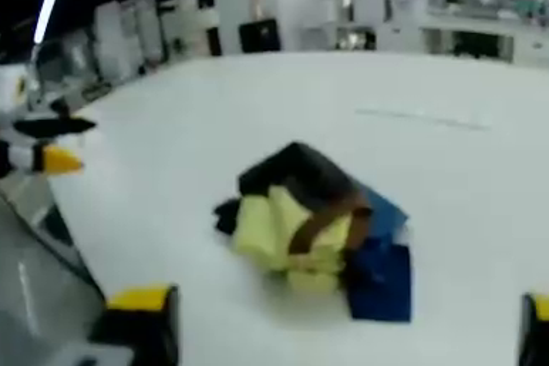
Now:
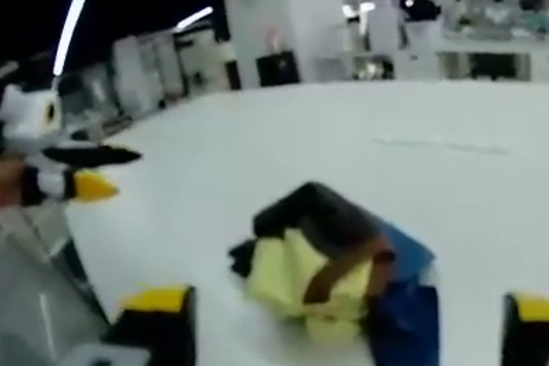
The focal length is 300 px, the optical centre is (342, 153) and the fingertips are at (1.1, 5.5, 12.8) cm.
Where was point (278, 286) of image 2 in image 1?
[263, 240]
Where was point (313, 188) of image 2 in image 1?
[298, 148]
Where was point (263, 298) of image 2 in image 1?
[248, 251]
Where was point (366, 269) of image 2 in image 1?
[345, 223]
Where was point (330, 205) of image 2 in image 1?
[315, 165]
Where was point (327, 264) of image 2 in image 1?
[310, 218]
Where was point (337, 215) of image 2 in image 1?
[322, 174]
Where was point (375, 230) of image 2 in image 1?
[356, 188]
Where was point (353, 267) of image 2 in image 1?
[334, 220]
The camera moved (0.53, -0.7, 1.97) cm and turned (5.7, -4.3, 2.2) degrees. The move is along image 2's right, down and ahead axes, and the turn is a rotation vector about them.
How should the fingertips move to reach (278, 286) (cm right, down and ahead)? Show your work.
In image 1: (263, 240)
Lens distortion: too large to triangulate
Estimated depth ~ 22.5 cm
Right of the camera ~ -5.3 cm
Down from the camera ~ 11.0 cm
From the fingertips = (right, down, depth) - fingertips = (-5.3, 11.0, 22.5) - (1.1, 5.5, 12.8) = (-6.4, 5.5, 9.7) cm
Between the fingers? no
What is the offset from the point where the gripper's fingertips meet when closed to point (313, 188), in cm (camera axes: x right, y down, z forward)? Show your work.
In image 1: (298, 148)
Lens distortion: small
Without the rotation = (298, 148) rotated by (-5.7, 4.3, -2.2) degrees = (321, 179)
Shift in y = 179 - 188 = -9 px, too small to triangulate
Estimated depth ~ 26.6 cm
Right of the camera = (x - centre x) * depth / focal length = (313 - 342) * 26.6 / 300 = -2.6 cm
Down from the camera = (y - centre y) * depth / focal length = (188 - 153) * 26.6 / 300 = 3.1 cm
From the fingertips = (right, down, depth) - fingertips = (-2.6, 3.1, 26.6) - (1.1, 5.5, 12.8) = (-3.7, -2.4, 13.8) cm
Between the fingers? no
